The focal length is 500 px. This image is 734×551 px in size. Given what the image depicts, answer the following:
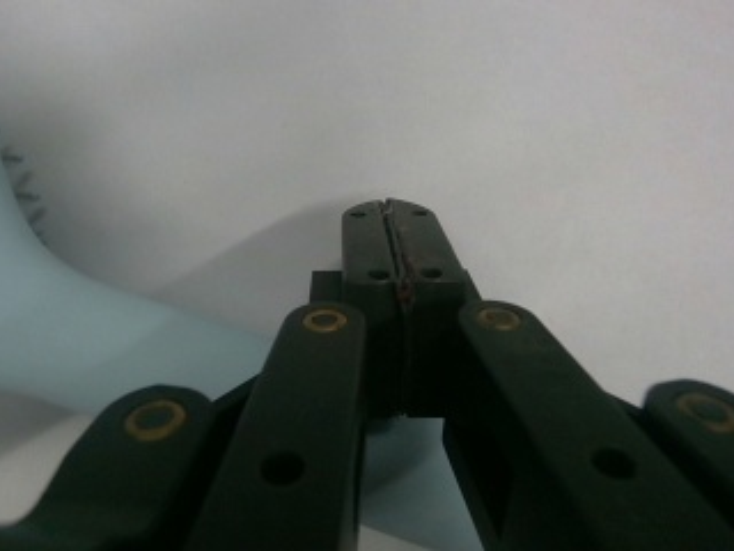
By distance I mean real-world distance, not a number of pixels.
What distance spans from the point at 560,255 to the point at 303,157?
0.07m

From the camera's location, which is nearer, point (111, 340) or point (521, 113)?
point (111, 340)

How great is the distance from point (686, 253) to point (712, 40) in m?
0.06

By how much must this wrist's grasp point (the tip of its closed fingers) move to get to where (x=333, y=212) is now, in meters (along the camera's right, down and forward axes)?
(-0.010, -0.010, 0.005)

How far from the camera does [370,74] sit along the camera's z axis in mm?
115

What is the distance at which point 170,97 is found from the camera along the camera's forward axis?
107mm

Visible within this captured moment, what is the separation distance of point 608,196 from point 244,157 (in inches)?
3.48

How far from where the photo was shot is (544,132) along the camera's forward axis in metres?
0.12

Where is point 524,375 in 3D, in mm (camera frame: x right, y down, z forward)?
(19, 12, 62)

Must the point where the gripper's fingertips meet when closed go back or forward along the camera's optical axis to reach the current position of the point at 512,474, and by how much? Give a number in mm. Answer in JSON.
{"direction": "back", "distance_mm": 50}

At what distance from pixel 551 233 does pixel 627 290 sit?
2.5cm

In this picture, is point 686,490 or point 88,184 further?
point 88,184

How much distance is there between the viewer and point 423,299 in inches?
2.98

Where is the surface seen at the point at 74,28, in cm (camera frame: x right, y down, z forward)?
(-6.2, -5.3, 10.4)

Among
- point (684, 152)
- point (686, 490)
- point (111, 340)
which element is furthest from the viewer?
point (684, 152)

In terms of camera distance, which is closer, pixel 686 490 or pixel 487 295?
pixel 686 490

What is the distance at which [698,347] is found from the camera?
127 mm

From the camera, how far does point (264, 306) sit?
0.11m

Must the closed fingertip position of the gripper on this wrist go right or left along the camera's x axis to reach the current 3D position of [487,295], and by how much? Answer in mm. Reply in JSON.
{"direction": "right", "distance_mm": 26}

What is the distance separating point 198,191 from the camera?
0.353 feet

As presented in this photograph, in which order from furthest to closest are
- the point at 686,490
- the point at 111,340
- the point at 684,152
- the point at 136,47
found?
1. the point at 684,152
2. the point at 136,47
3. the point at 111,340
4. the point at 686,490

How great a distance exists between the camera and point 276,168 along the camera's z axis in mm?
111

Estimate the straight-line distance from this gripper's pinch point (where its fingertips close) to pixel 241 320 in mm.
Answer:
33

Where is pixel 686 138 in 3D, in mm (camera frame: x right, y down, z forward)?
(82, -35, 128)

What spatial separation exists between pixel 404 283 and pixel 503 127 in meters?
0.06

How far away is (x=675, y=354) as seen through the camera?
126mm

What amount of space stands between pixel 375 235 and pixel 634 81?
0.279 ft
